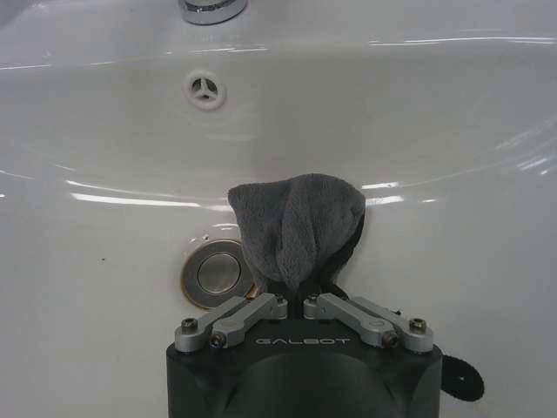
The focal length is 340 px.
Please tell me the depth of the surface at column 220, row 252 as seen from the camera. 27.3 cm.
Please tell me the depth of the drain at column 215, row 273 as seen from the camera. 26.5 cm.
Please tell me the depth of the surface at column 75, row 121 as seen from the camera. 26.4 cm.
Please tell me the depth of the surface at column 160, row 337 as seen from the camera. 24.0 cm.
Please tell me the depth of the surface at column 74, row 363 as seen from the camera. 23.6 cm.
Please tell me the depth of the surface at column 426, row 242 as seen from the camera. 24.7 cm.
